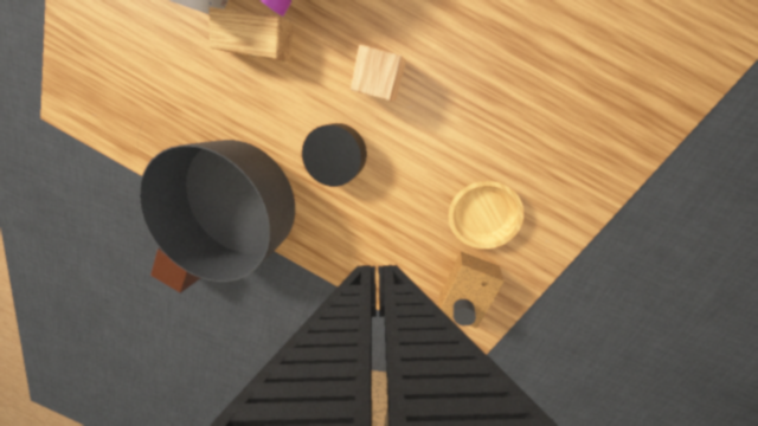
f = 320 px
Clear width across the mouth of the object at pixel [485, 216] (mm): 59
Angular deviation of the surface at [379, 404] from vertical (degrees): 0
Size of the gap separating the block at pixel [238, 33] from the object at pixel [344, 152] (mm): 65
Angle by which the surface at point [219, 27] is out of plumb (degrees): 90
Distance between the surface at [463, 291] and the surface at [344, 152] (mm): 177
